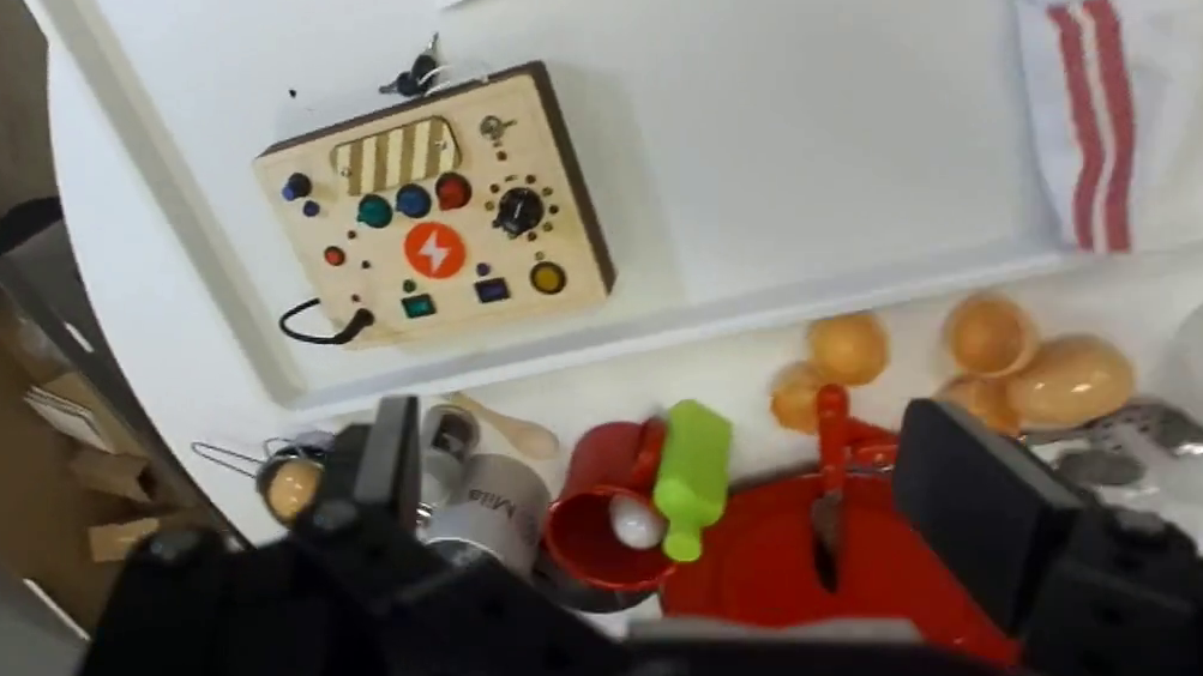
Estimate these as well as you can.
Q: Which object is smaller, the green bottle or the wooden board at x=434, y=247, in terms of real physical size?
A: the green bottle
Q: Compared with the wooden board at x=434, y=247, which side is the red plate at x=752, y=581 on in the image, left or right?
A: right
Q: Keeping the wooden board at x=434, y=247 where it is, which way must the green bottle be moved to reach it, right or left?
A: left
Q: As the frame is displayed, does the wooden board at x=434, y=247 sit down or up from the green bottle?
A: up
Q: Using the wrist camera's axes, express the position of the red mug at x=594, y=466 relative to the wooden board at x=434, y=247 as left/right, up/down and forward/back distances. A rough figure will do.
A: right by 4 inches, down by 6 inches, forward by 1 inch
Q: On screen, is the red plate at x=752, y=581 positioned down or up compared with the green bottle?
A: down
